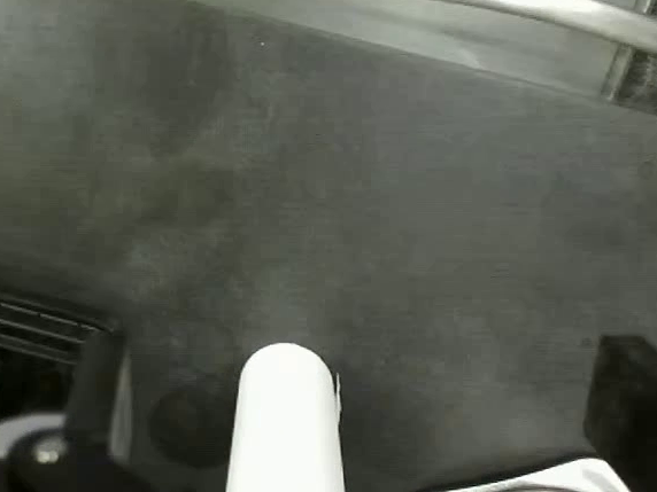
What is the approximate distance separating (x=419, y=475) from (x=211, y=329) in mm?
183

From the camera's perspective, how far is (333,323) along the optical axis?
0.572m

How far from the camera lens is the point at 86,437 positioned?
0.379 ft

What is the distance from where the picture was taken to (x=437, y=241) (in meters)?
0.558

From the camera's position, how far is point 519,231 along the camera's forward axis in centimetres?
55.8

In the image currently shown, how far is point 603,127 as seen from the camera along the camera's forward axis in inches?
21.29

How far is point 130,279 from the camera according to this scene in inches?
21.98

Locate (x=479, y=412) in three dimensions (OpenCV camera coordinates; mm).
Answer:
(102, 115, 596)

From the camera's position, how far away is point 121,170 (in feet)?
1.761

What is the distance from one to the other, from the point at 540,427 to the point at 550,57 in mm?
876

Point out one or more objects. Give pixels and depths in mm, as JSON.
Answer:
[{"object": "roll", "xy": [290, 445], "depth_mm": 451}]

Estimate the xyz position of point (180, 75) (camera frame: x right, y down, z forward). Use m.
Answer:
(-0.092, -0.107, 0.521)

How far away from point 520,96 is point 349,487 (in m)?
0.293

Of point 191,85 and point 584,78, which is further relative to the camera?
point 584,78

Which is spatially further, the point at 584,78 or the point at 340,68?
the point at 584,78

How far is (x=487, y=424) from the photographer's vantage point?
1.964 feet

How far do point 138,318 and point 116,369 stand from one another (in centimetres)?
44.2

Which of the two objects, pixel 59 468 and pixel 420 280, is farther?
pixel 420 280
